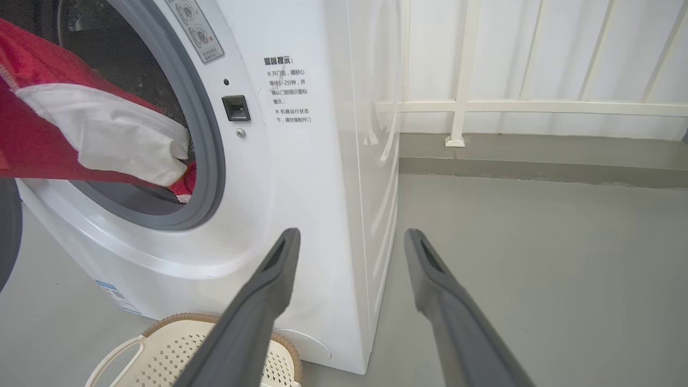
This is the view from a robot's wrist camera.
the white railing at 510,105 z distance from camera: 0.995m.
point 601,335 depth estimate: 0.495m.
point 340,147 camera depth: 0.216m.
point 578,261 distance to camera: 0.648m.
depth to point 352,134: 0.243m.
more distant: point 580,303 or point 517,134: Point 517,134.
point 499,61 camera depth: 1.009m.
